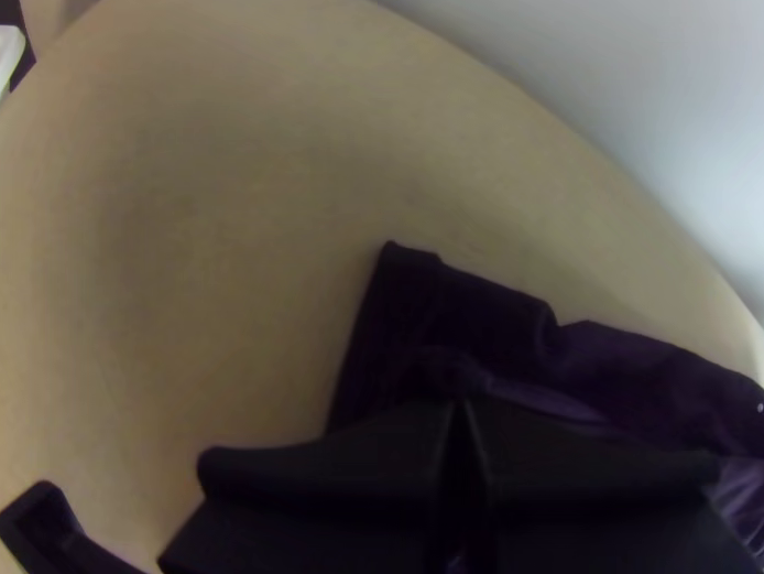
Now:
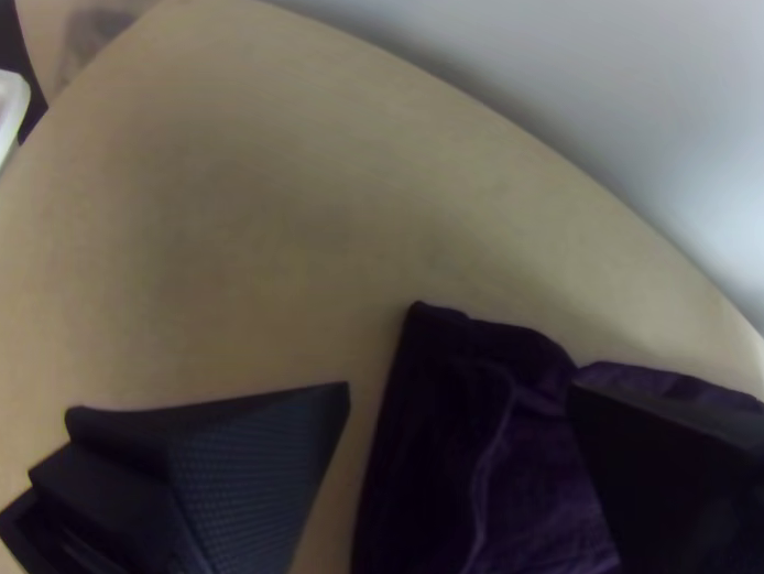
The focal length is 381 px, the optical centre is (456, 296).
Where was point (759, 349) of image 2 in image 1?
[752, 331]
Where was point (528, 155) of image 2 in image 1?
[516, 111]
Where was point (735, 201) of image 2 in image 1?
[730, 177]
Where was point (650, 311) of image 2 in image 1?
[640, 275]
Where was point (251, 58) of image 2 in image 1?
[241, 11]
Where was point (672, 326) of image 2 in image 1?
[663, 294]
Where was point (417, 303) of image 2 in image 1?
[390, 243]
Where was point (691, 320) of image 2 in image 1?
[683, 290]
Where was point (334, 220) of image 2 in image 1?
[310, 158]
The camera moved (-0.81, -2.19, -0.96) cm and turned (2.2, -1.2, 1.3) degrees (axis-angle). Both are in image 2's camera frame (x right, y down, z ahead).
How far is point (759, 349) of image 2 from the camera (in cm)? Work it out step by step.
Same point in image 1: (752, 331)
Lens distortion: too large to triangulate
Depth by eye: about 40.9 cm
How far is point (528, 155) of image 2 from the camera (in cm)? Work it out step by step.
Same point in image 1: (516, 111)
Lens distortion: too large to triangulate
Depth by eye: about 26.6 cm
